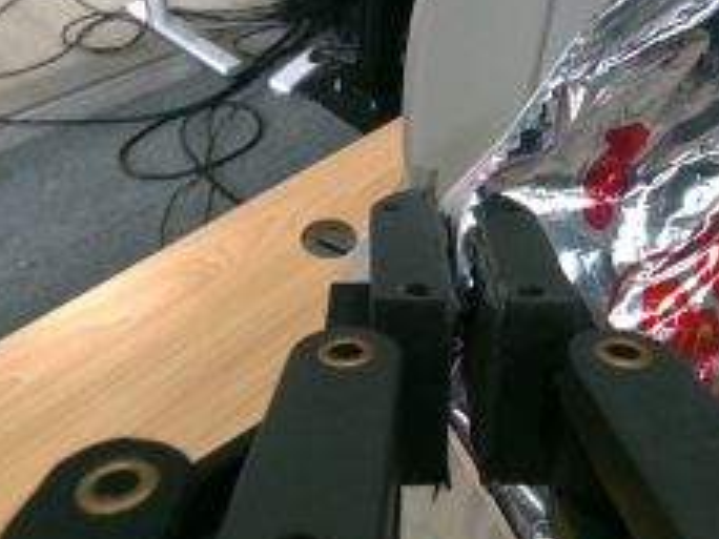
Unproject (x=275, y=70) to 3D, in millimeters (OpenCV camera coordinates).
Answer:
(-230, -556, 1923)

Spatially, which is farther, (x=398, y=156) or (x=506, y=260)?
(x=398, y=156)

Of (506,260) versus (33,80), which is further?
(33,80)

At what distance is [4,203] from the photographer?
1.536 metres

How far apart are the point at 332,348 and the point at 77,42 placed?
7.171 feet

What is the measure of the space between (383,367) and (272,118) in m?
1.770

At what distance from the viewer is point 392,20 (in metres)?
1.635

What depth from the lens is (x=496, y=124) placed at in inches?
9.01

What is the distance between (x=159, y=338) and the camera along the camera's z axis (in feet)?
1.708

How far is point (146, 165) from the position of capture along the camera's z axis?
1644 mm

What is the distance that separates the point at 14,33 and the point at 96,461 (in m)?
2.294

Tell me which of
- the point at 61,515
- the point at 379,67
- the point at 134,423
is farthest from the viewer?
the point at 379,67

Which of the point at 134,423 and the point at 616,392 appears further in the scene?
the point at 134,423

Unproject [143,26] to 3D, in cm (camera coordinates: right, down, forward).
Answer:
(-64.4, -73.0, 208.0)

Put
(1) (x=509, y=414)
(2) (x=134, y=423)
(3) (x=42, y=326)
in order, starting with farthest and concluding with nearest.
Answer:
(3) (x=42, y=326)
(2) (x=134, y=423)
(1) (x=509, y=414)

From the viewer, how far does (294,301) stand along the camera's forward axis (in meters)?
0.550

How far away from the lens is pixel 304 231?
1.987 ft

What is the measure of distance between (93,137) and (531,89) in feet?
5.461

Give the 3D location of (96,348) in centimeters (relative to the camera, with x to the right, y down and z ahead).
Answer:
(-19.1, 5.8, 51.3)

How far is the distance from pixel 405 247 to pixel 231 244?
508mm

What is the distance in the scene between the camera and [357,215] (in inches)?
24.42

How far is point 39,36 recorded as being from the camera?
6.622 ft
